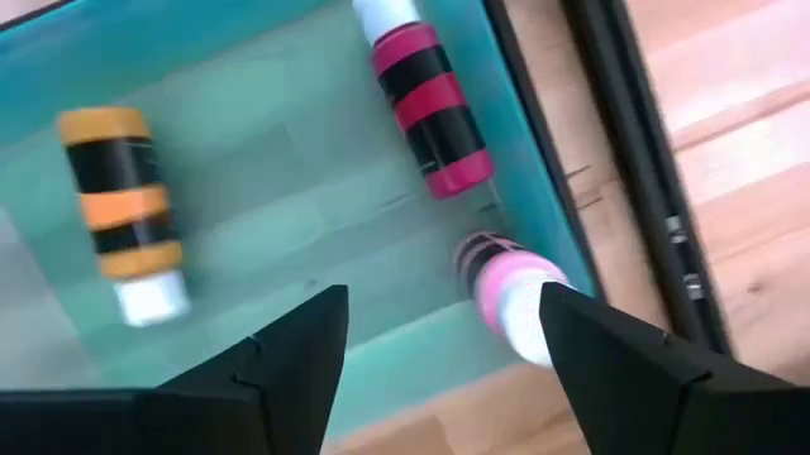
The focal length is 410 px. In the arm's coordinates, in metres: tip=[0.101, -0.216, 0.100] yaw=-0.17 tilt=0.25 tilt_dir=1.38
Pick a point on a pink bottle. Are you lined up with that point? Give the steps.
Pink bottle: pixel (508, 285)
Spot straight below the gripper: (431, 238)
Gap right in the image ≈ 0.021 m
Gap up in the image ≈ -0.005 m
Image right, in the arm's axes = (cos(yaw), sin(yaw)) = (cos(-0.17), sin(-0.17)) = (0.986, -0.169)
Image up, in the arm's axes = (-sin(yaw), cos(yaw)) = (0.169, 0.986)
Move = gap right · image right + gap up · image up = 0.021 · (0.986, -0.169) + (-0.005) · (0.169, 0.986) = (0.020, -0.008) m
New position = tip + move = (0.101, -0.216) + (0.020, -0.008) = (0.121, -0.224) m
Distance to move = √(0.020² + (-0.008)²) = 0.022 m
Lined up (within 0.02 m)? 0.022 ≥ 0.02, so no
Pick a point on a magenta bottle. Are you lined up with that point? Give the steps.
Magenta bottle: pixel (430, 108)
Spot straight below the gripper: (431, 238)
Gap right in the image ≈ -0.003 m
Gap up in the image ≈ 0.062 m
Image right, in the arm's axes = (cos(yaw), sin(yaw)) = (cos(-0.17), sin(-0.17)) = (0.986, -0.169)
Image up, in the arm's axes = (-sin(yaw), cos(yaw)) = (0.169, 0.986)
Move = gap right · image right + gap up · image up = -0.003 · (0.986, -0.169) + 0.062 · (0.169, 0.986) = (0.008, 0.062) m
New position = tip + move = (0.101, -0.216) + (0.008, 0.062) = (0.109, -0.154) m
Distance to move = √(0.008² + 0.062²) = 0.063 m
Lined up (within 0.02 m)? 0.063 ≥ 0.02, so no
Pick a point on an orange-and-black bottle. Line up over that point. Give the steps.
Orange-and-black bottle: pixel (120, 207)
Spot straight below the gripper: (431, 238)
Gap right in the image ≈ -0.139 m
Gap up in the image ≈ 0.019 m
Image right, in the arm's axes = (cos(yaw), sin(yaw)) = (cos(-0.17), sin(-0.17)) = (0.986, -0.169)
Image up, in the arm's axes = (-sin(yaw), cos(yaw)) = (0.169, 0.986)
Move = gap right · image right + gap up · image up = -0.139 · (0.986, -0.169) + 0.019 · (0.169, 0.986) = (-0.134, 0.042) m
New position = tip + move = (0.101, -0.216) + (-0.134, 0.042) = (-0.033, -0.174) m
Distance to move = √((-0.134)² + 0.042²) = 0.140 m
Lined up to begin with (within 0.02 m)? 0.140 ≥ 0.02, so no
